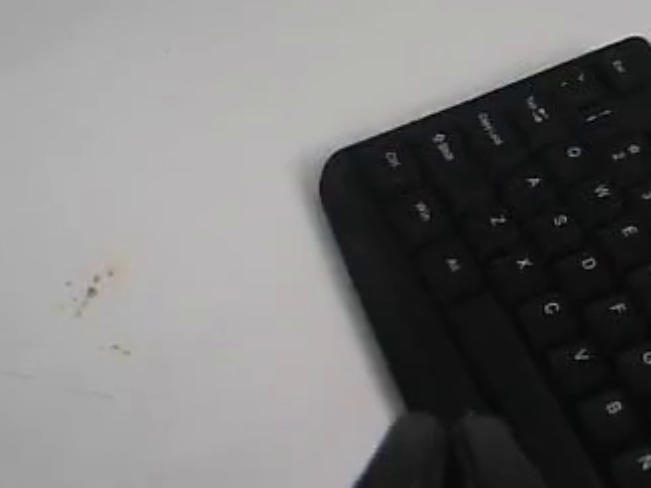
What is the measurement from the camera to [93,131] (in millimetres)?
375

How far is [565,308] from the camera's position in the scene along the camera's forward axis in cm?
30.1

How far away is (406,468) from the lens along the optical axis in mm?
98

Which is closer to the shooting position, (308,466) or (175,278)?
(308,466)

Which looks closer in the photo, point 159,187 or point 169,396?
point 169,396

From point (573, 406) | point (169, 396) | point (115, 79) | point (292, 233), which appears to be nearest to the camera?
point (573, 406)

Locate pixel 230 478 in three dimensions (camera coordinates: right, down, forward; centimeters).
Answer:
(-2.8, 7.0, 29.8)

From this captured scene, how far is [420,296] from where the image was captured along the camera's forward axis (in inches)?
12.33

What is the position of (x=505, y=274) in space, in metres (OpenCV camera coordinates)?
(0.057, 0.010, 0.311)

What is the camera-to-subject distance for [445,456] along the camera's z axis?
10.1 cm

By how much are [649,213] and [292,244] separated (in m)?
0.121

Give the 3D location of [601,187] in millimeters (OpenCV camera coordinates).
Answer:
(93, -19, 326)

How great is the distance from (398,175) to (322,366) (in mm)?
71

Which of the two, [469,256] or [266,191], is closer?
[469,256]

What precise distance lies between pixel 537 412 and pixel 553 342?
24mm

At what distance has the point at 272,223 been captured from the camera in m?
0.348

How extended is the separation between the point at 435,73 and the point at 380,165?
62mm

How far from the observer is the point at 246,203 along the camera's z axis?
35.3cm

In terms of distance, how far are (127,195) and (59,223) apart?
24 millimetres

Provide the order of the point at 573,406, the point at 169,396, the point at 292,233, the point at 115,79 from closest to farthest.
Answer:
the point at 573,406 → the point at 169,396 → the point at 292,233 → the point at 115,79

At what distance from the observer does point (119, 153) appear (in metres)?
0.369

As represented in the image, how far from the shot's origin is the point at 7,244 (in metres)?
0.350

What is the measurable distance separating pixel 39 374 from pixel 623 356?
0.181 meters
